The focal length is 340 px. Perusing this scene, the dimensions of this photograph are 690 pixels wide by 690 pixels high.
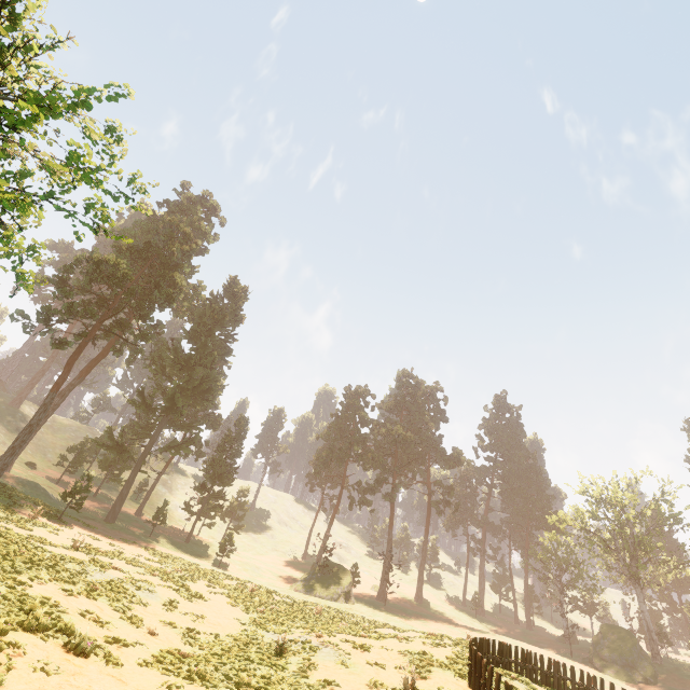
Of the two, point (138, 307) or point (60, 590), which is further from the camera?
point (138, 307)

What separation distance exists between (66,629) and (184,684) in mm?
3817

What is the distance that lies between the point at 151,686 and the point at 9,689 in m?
3.32

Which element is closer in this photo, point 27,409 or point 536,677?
point 536,677

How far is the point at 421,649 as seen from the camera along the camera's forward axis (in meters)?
15.5

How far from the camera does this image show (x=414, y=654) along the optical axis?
15086mm

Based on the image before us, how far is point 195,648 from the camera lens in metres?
12.9

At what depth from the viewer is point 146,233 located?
4512cm

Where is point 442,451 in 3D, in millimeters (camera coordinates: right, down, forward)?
(16536, 17997, 58469)

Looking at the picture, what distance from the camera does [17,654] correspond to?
301 inches

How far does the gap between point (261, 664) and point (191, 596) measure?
319 inches

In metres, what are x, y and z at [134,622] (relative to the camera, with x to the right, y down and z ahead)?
(-7.88, 10.37, 12.89)

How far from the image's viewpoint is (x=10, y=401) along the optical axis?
6094 cm

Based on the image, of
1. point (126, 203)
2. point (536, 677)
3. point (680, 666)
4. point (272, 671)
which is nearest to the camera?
point (126, 203)

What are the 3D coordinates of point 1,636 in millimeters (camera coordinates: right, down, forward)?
(-8025, 6815, 8062)

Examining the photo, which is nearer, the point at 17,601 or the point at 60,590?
the point at 17,601

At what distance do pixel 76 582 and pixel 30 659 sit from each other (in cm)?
763

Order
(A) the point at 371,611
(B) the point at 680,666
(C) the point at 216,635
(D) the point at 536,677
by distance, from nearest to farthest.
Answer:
(C) the point at 216,635, (D) the point at 536,677, (A) the point at 371,611, (B) the point at 680,666

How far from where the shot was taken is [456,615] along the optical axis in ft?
174

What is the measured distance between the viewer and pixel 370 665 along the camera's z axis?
1367cm

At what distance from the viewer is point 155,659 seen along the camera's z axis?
35.0 ft

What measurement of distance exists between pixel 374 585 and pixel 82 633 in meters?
54.2

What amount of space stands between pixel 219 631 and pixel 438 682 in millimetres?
9443
